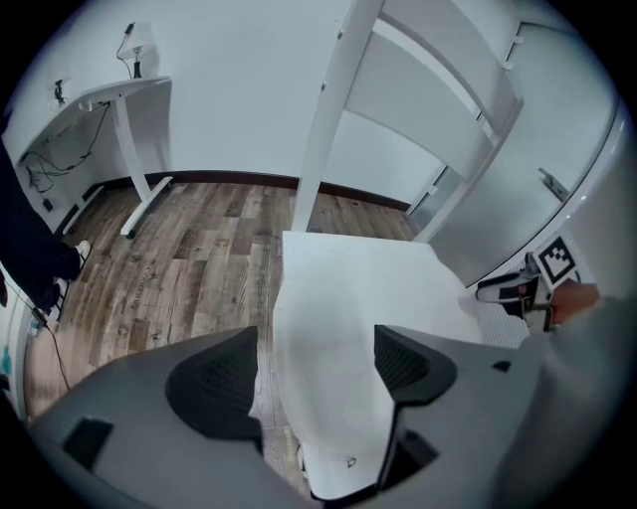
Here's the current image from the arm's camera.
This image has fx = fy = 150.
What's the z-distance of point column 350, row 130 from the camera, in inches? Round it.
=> 33 in.
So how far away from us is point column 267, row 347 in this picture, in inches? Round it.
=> 20 in.
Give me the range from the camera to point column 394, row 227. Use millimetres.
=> 1239 mm.
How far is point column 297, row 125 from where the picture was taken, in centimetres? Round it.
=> 80 cm.
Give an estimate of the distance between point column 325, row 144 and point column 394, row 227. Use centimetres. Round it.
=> 127 cm.
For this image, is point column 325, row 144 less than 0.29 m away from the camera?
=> Yes.
